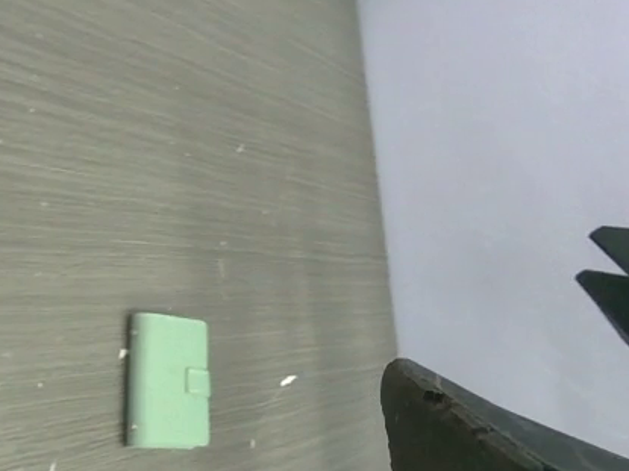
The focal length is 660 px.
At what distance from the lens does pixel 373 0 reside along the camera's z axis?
1015 millimetres

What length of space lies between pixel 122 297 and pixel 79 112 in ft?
0.49

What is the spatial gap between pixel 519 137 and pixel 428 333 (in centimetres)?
28.1

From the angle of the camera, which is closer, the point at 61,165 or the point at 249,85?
the point at 61,165

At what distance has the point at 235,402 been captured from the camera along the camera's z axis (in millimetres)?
605

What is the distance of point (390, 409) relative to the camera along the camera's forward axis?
0.468ft

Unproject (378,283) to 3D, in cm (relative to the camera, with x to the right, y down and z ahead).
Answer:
(8.1, 6.6, 90.9)

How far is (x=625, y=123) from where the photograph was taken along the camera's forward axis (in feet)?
2.78

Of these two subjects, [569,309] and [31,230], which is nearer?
[31,230]

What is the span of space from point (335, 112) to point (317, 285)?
0.813ft

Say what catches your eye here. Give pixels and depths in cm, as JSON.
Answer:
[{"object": "wallet", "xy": [184, 365], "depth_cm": 51.8}]

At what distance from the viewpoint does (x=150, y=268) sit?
0.54 meters

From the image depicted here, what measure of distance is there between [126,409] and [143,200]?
0.17 metres

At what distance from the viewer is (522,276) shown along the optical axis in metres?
0.89

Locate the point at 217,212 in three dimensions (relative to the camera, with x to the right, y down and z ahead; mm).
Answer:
(-95, -22, 631)

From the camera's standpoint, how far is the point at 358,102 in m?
0.96

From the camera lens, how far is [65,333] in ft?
1.47

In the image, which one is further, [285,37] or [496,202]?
[496,202]
